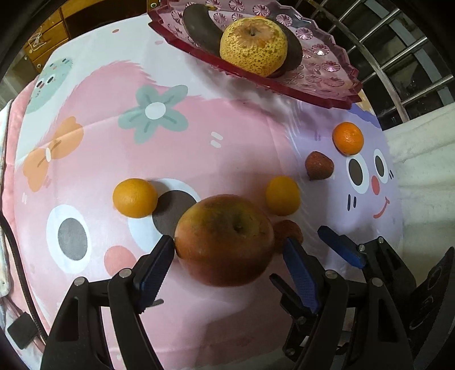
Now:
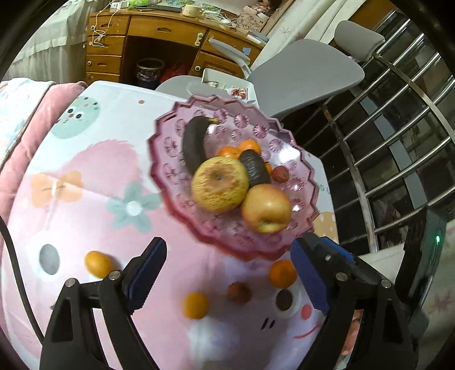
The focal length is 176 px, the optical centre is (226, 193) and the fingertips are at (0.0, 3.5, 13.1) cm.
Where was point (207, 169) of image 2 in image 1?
[235, 28]
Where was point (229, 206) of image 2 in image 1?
[276, 60]
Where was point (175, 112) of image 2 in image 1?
[166, 4]
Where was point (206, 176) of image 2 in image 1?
[238, 34]
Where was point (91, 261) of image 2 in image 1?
[123, 196]
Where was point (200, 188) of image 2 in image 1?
[235, 47]
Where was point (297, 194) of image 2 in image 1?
[327, 57]
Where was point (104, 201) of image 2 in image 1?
[115, 121]
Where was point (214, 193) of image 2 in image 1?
[255, 46]
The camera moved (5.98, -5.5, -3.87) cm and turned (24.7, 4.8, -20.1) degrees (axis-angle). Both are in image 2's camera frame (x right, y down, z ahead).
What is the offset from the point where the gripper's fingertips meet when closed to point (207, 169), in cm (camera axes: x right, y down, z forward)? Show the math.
In image 1: (235, 28)
Lens distortion: too large to triangulate
Depth ~ 19.6 cm
Right of the camera = (x - centre x) * depth / focal length = (207 - 226) * 19.6 / 176 = -2.1 cm
Down from the camera = (y - centre y) * depth / focal length = (169 - 193) * 19.6 / 176 = -2.7 cm
Offset = (right, down, depth) - fingertips = (-2.1, -2.7, 19.6) - (0.0, 3.5, 13.1) = (-2.1, -6.2, 6.5) cm
Is that point where the fingertips would close? no
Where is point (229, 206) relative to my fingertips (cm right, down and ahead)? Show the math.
In image 1: (276, 60)
Lens distortion: too large to triangulate
Depth ~ 20.1 cm
Right of the camera = (x - centre x) * depth / focal length = (229 - 226) * 20.1 / 176 = 0.3 cm
Down from the camera = (y - centre y) * depth / focal length = (206 - 193) * 20.1 / 176 = 1.5 cm
Offset = (right, down, depth) - fingertips = (0.3, 1.5, 20.1) - (0.0, 3.5, 13.1) = (0.3, -2.0, 7.0) cm
Is that point where the fingertips would close? no
